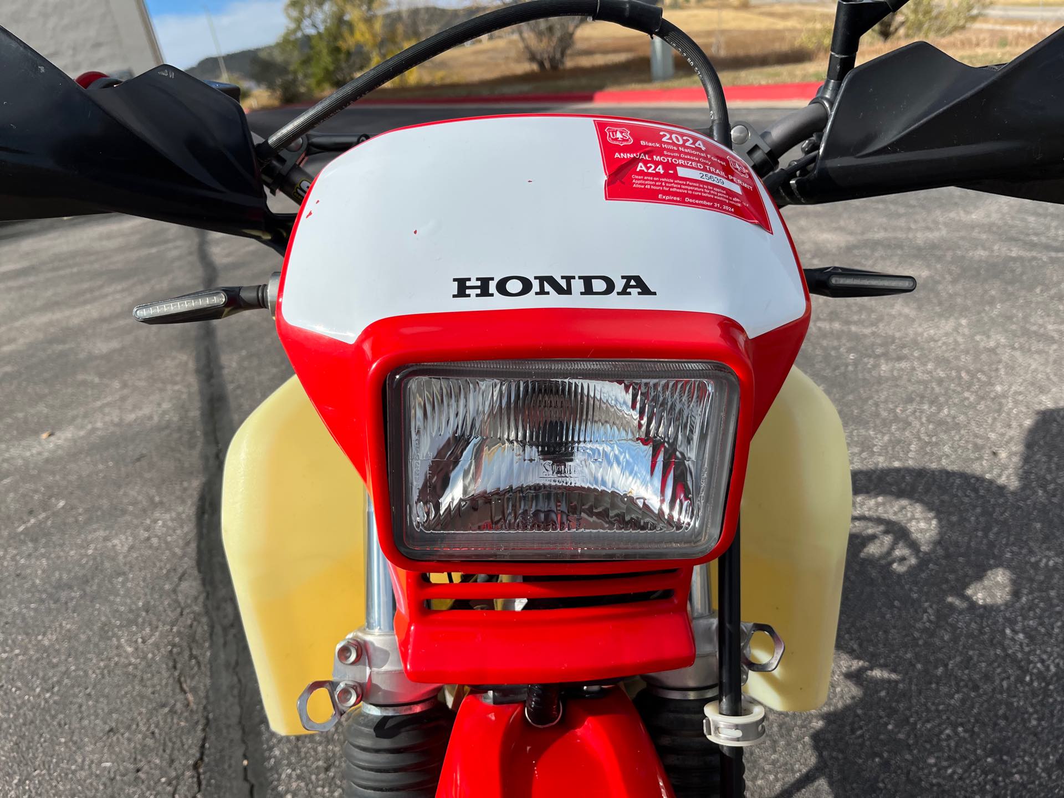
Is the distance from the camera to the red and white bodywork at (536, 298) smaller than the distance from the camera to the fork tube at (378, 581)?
Yes.
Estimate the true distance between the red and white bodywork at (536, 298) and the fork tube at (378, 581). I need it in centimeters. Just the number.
29.2
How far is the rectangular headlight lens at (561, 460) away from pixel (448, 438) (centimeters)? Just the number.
6.5
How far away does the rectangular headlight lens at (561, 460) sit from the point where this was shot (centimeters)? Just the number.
57.1
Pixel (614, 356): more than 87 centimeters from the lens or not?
No.
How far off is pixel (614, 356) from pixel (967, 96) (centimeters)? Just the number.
31.4
